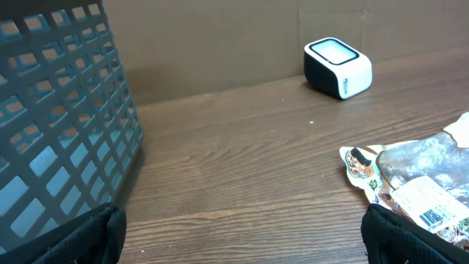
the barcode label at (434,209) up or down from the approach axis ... down
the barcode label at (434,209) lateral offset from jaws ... 18 centimeters to the right
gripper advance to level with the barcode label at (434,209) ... 9 centimeters
